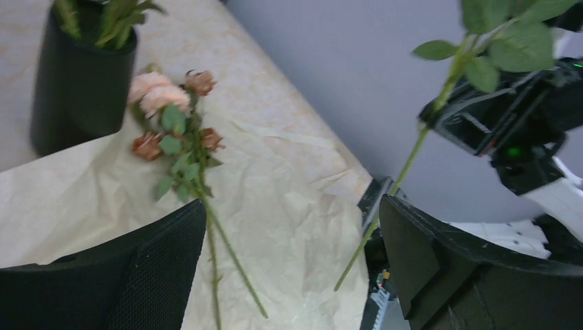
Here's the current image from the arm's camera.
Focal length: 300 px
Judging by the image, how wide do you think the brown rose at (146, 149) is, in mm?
37 millimeters.
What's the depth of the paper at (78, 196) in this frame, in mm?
335 millimeters.
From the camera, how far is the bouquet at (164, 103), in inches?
18.6 inches.
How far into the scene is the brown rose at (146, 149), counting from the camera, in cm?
44.2 centimeters.
